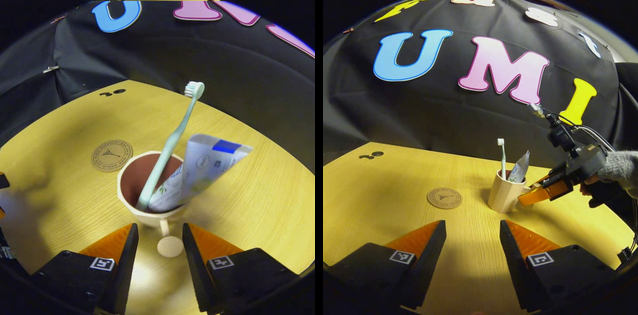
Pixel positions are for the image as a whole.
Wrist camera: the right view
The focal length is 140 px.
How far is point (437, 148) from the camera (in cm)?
63.8
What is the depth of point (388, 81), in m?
0.396
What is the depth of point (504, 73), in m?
0.446
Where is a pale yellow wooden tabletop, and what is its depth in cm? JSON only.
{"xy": [371, 202], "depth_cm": 25.5}
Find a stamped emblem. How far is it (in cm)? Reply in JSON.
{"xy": [444, 198], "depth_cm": 34.4}
